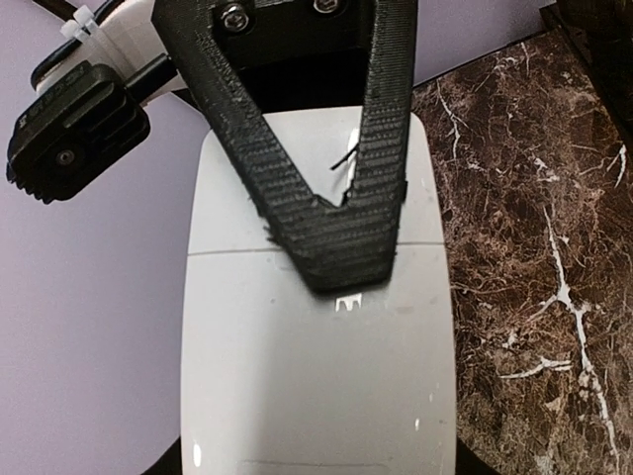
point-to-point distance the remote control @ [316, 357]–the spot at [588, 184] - 37.5 centimetres
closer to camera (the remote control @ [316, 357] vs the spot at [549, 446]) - The remote control @ [316, 357]
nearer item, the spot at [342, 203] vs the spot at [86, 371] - The spot at [342, 203]
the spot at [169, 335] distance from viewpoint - 60.9 centimetres
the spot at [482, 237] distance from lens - 35.1 centimetres
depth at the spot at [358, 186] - 6.0 centimetres
